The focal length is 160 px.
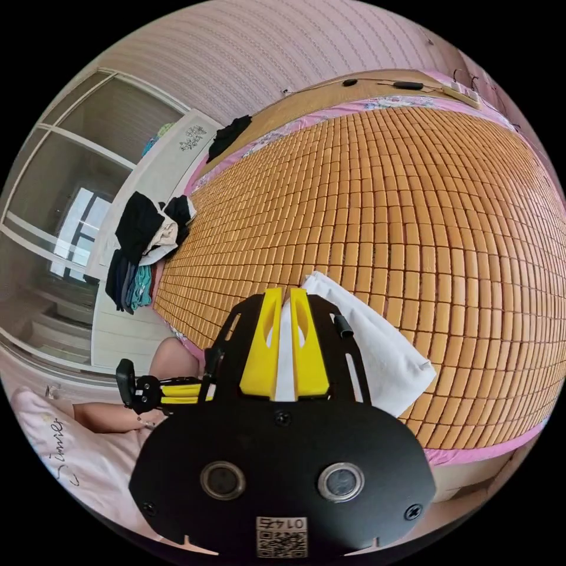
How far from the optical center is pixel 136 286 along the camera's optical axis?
699mm

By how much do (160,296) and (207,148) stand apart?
153.2 centimetres

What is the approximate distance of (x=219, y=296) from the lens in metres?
0.435

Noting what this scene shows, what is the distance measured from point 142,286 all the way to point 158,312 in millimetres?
186

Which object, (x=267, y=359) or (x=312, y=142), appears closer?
(x=267, y=359)

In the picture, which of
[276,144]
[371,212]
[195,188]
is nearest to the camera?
[371,212]

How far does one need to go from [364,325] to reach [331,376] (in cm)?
17.0

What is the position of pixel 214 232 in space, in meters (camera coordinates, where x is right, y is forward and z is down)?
(-0.261, 0.570, -0.211)

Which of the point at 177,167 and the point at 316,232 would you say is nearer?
the point at 316,232

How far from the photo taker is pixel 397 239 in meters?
0.221

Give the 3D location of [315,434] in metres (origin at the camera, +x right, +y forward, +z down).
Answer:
(0.010, 0.038, 0.045)

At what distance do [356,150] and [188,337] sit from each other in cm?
72.8

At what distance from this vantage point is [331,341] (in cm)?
7.7

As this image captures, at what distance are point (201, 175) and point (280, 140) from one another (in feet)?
2.927

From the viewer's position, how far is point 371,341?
19.6 cm

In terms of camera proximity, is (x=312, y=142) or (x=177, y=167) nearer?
(x=312, y=142)

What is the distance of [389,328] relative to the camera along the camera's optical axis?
19.4 centimetres

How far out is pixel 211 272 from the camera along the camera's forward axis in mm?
489

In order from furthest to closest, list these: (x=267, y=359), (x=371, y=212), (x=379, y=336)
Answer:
1. (x=371, y=212)
2. (x=379, y=336)
3. (x=267, y=359)

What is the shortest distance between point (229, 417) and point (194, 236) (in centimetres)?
79.8

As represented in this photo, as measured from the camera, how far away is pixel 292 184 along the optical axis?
0.400 metres

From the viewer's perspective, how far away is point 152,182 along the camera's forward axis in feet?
3.238

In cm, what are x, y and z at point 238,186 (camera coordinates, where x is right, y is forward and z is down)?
(-18.4, 58.5, -41.2)
